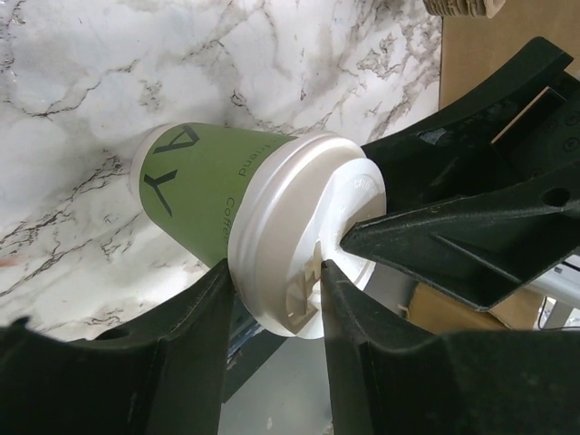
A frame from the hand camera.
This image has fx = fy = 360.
Of the green-banded paper cup at (195, 181) and the white lid at (290, 208), which one is farther from the camera? Answer: the green-banded paper cup
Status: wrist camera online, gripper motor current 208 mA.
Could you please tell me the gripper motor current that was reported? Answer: The reported gripper motor current is 208 mA.
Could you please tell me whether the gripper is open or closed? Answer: It is open.
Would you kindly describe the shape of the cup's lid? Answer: The lid is round, with a raised rim.
camera to pixel (482, 250) distance pls Answer: 15.9 cm
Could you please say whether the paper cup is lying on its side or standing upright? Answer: Lying on its side.
What distance is pixel (101, 297) from the camera at? Answer: 20.8 cm
